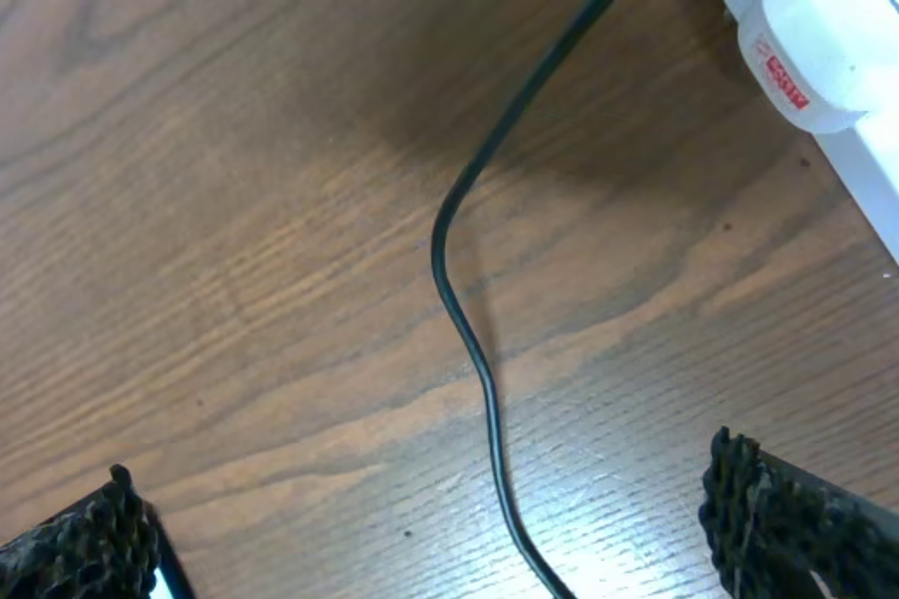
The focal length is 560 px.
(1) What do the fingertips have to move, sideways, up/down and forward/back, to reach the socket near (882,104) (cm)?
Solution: 12.5 centimeters right, then 5.9 centimeters up, then 8.5 centimeters forward
